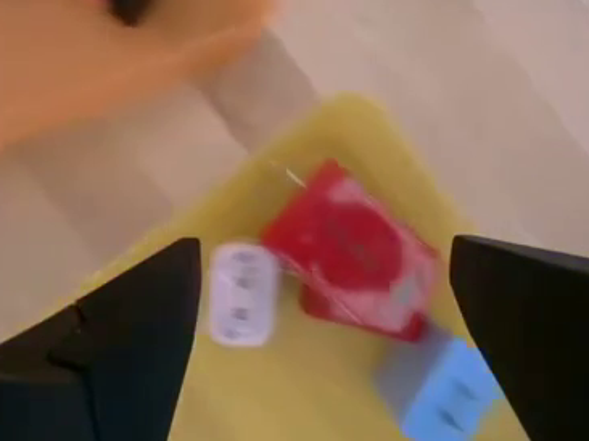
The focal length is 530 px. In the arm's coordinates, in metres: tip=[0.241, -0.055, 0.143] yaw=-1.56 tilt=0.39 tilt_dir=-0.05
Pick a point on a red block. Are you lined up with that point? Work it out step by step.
Red block: pixel (346, 255)
Going straight down, the gripper lands at: (301, 226)
Error right in the picture: about 0.019 m
Error up in the picture: about -0.012 m
Picture right, in the arm's axes = (cos(yaw), sin(yaw)) = (cos(-1.56), sin(-1.56)) = (0.011, -1.000)
Picture up, in the arm's axes = (-sin(yaw), cos(yaw)) = (1.000, 0.011)
Move = error right * picture right + error up * picture up = 0.019 * (0.011, -1.000) + (-0.012) * (1.000, 0.011) = (-0.012, -0.019) m
Target = tip + move = (0.241, -0.055) + (-0.012, -0.019) = (0.229, -0.074) m
Distance to move = sqrt((-0.012)^2 + (-0.019)^2) = 0.022 m
Lined up (within 0.02 m)? 0.022 >= 0.02, so no
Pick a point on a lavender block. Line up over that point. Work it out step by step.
Lavender block: pixel (448, 391)
Going straight down, the gripper lands at: (301, 226)
Error right in the picture: about 0.059 m
Error up in the picture: about -0.067 m
Picture right, in the arm's axes = (cos(yaw), sin(yaw)) = (cos(-1.56), sin(-1.56)) = (0.011, -1.000)
Picture up, in the arm's axes = (-sin(yaw), cos(yaw)) = (1.000, 0.011)
Move = error right * picture right + error up * picture up = 0.059 * (0.011, -1.000) + (-0.067) * (1.000, 0.011) = (-0.066, -0.060) m
Target = tip + move = (0.241, -0.055) + (-0.066, -0.060) = (0.175, -0.115) m
Distance to move = sqrt((-0.066)^2 + (-0.060)^2) = 0.089 m
Lined up before moving (within 0.02 m)? 0.089 >= 0.02, so no
